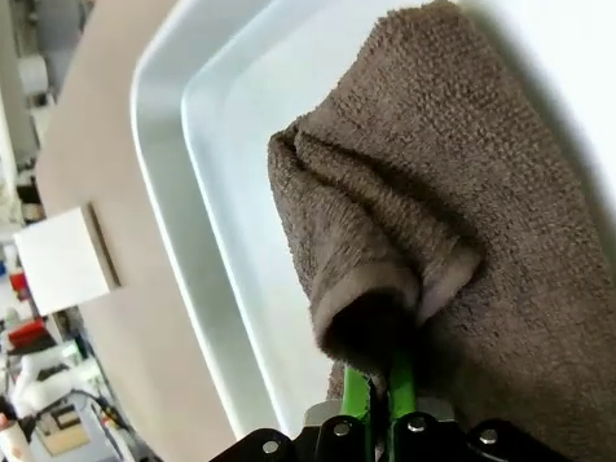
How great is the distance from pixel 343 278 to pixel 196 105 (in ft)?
0.52

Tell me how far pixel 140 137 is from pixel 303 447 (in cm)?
19.7

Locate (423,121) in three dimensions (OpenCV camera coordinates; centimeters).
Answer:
(3.0, -2.8, 11.6)

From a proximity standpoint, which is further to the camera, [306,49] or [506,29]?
[306,49]

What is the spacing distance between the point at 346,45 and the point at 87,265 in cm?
43.9

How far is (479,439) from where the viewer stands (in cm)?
9.0

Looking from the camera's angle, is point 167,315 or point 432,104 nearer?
point 432,104

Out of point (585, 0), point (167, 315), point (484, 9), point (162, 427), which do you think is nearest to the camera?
point (585, 0)

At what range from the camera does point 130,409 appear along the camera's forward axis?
821 millimetres

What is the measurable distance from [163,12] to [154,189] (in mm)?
101

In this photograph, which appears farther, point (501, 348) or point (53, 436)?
point (53, 436)

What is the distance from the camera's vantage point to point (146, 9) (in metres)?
0.25

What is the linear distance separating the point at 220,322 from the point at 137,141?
0.369 feet

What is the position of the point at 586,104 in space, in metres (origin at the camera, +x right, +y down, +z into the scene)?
(0.066, -0.030, 0.095)

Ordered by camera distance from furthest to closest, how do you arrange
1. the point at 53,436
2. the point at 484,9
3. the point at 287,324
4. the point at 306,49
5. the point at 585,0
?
1. the point at 53,436
2. the point at 287,324
3. the point at 306,49
4. the point at 484,9
5. the point at 585,0

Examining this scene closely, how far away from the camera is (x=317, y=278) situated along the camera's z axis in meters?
0.12

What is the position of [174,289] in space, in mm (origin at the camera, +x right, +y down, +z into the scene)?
(-104, 45, 354)

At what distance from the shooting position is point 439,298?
11.8cm

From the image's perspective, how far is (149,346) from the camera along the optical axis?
48.3 centimetres

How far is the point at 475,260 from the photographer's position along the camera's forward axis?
0.11 meters

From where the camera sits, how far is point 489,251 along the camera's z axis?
113mm

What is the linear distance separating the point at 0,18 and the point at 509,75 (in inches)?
77.96

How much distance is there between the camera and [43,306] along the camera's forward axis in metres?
0.50
